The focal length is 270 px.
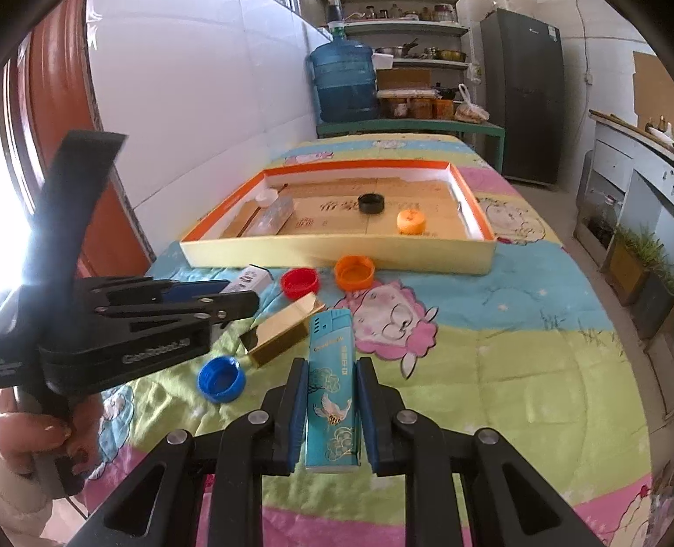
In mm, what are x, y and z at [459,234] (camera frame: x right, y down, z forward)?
(124, -41, 252)

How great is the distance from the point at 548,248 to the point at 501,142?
0.993m

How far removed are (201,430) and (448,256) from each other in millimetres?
215

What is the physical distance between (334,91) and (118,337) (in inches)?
47.90

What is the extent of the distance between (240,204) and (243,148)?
0.244 meters

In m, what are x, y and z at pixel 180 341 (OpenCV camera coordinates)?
(-0.068, 0.028, 0.100)

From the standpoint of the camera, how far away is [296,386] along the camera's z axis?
0.095m

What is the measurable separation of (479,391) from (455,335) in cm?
4.3

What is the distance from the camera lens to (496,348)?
14.8 centimetres

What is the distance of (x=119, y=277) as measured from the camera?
0.493 feet

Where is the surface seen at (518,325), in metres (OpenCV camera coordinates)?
(0.131, 0.034, 0.159)

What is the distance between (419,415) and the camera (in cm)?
7.6

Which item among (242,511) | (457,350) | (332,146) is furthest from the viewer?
(332,146)

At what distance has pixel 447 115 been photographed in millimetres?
966

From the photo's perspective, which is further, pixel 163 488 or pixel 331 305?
pixel 331 305

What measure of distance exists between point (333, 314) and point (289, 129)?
790mm

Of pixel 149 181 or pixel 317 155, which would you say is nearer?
pixel 149 181

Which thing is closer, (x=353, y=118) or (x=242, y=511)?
(x=242, y=511)

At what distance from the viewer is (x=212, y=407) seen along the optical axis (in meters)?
0.140

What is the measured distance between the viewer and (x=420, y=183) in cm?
36.2

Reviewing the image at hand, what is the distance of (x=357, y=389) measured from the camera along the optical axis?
0.357 feet

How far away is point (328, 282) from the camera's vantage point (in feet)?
0.718

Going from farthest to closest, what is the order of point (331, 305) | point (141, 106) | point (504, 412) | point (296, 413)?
1. point (141, 106)
2. point (331, 305)
3. point (504, 412)
4. point (296, 413)
